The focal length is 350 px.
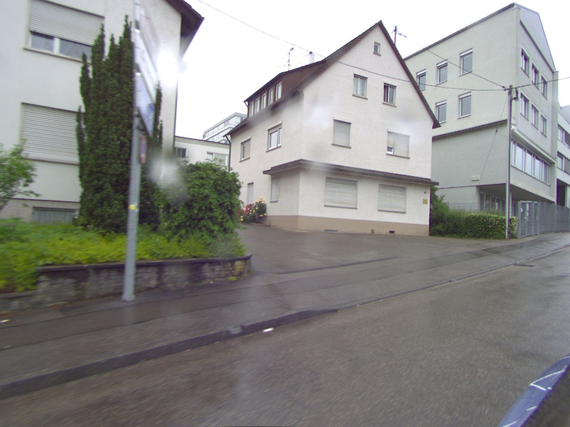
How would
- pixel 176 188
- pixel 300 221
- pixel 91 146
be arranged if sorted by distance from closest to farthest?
1. pixel 176 188
2. pixel 91 146
3. pixel 300 221

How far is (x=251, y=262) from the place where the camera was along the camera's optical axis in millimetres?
8336

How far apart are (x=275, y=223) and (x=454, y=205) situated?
1544 cm

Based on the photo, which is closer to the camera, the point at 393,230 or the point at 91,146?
the point at 91,146

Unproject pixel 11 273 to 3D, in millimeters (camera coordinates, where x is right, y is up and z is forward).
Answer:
(-3660, -782, 4482)

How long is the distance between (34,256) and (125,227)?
2733 mm

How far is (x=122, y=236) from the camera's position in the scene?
22.5 feet

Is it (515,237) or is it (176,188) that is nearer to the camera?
(176,188)

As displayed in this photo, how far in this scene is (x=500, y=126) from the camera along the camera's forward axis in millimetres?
25129

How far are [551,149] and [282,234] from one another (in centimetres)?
3178

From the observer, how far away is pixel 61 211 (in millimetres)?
9207

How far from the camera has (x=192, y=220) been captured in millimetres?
7084

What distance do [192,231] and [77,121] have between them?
12.2ft

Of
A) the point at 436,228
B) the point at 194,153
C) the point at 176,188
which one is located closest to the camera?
the point at 176,188

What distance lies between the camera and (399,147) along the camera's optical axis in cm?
2141

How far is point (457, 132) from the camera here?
2789 cm

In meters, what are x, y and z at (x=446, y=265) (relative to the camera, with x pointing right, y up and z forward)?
(4.46, -1.39, 10.22)

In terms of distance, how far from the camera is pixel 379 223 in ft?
67.3

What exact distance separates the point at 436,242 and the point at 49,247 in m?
14.2

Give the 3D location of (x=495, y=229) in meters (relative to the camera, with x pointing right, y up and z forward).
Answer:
(11.91, -0.85, 21.09)

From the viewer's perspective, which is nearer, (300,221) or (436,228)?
(300,221)

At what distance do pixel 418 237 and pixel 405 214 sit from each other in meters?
3.53

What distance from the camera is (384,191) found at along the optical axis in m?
20.8
